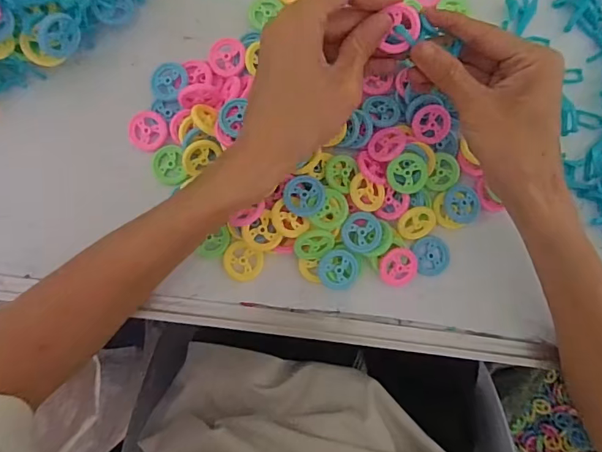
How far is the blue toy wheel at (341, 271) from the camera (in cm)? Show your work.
Endpoints: (316, 269), (359, 269)
True size ≈ 3.2 cm
Size in the image = 359 − 316 = 43 px
Focal length ≈ 440 px
Distance = focal length × true size / size in the image = 440 × 3.2 / 43 = 32.7 cm
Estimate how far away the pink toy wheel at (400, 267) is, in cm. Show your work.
Endpoints: (398, 247), (398, 287)
True size ≈ 3.0 cm
Size in the image = 287 − 247 = 40 px
Distance = focal length × true size / size in the image = 440 × 3.0 / 40 = 33.0 cm
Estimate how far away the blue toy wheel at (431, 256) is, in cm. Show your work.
Endpoints: (431, 235), (431, 276)
True size ≈ 3.2 cm
Size in the image = 276 − 235 = 41 px
Distance = focal length × true size / size in the image = 440 × 3.2 / 41 = 34.3 cm
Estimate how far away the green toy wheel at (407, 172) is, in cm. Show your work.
Endpoints: (407, 150), (407, 194)
True size ≈ 3.2 cm
Size in the image = 194 − 150 = 44 px
Distance = focal length × true size / size in the image = 440 × 3.2 / 44 = 32.0 cm
